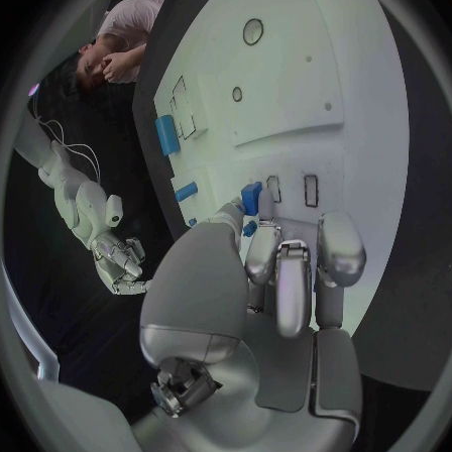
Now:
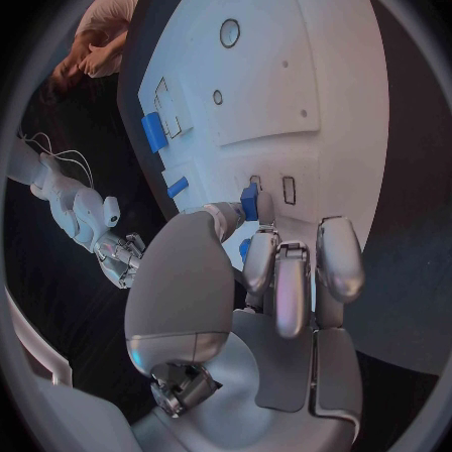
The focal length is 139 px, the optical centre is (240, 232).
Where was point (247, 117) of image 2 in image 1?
[268, 112]
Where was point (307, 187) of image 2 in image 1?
[330, 186]
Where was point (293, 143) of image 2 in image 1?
[315, 140]
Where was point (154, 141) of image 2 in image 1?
[166, 144]
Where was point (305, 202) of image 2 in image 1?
[328, 203]
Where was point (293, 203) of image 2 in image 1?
[314, 205]
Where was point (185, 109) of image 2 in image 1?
[201, 109]
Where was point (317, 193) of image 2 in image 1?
[341, 193]
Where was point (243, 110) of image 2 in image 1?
[264, 105]
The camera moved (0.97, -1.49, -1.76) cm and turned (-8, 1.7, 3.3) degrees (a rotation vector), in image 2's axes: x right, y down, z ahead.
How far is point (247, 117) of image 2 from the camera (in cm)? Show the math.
Match in image 1: (268, 112)
Lens distortion: too large to triangulate
Estimated depth ≈ 10.5 cm
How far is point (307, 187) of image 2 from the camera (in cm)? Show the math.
Match in image 1: (330, 186)
Lens distortion: too large to triangulate
Estimated depth ≈ 10.8 cm
